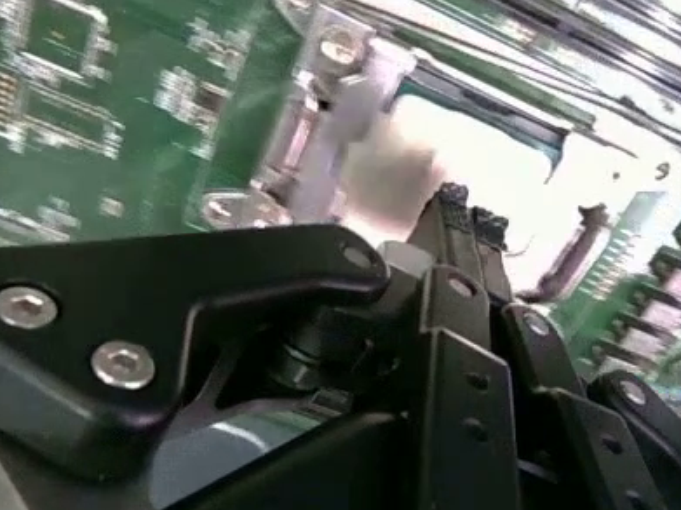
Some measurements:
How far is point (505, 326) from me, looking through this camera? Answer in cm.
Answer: 11.8 cm
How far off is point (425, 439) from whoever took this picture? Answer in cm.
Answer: 7.5 cm
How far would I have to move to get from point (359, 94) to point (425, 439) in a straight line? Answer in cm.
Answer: 9.6 cm
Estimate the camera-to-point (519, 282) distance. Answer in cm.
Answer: 17.4 cm
